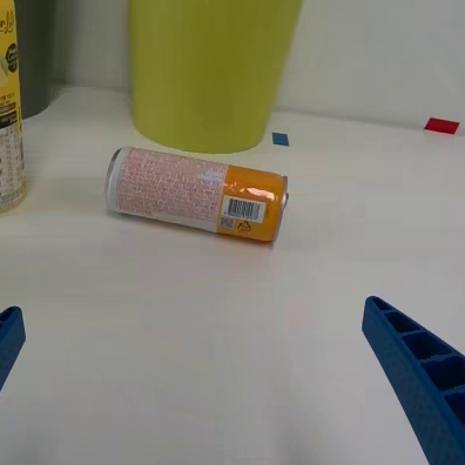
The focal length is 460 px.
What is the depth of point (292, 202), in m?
0.423
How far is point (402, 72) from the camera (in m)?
0.618
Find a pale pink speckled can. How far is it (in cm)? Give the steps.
Location: (197, 193)
Opposite edges: (107, 176), (284, 211)
Size in the image = √((284 − 107)² + (211 − 176)²) = 180 px
Physical size ≈ 13.2 cm
Depth = focal length × physical size ÷ size in the image = 460 × 13.2 ÷ 180 = 33.7 cm
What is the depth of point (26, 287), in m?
0.289
